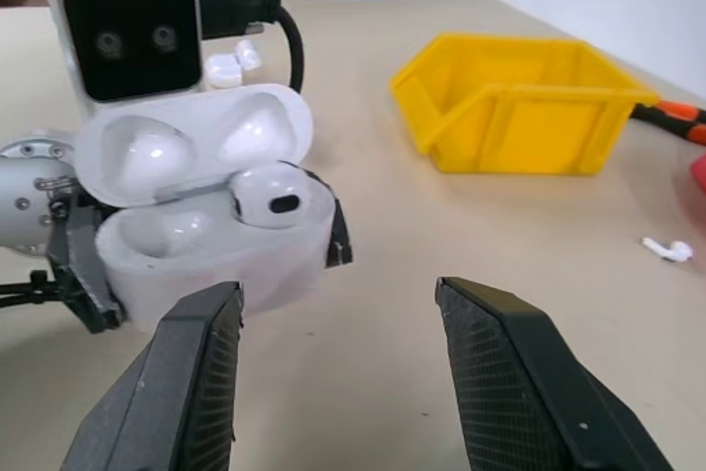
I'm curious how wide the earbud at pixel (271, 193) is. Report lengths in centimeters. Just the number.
2.0

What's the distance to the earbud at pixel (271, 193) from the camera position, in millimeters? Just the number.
143

